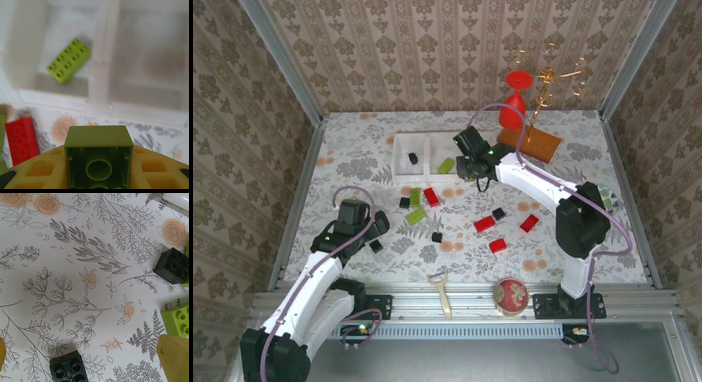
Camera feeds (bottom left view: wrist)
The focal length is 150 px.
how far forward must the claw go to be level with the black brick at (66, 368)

2.7 centimetres.

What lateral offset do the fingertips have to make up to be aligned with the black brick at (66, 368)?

Left: 1.3 centimetres.

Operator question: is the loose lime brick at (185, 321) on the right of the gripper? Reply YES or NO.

YES.

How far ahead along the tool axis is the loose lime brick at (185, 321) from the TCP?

7.0 centimetres.

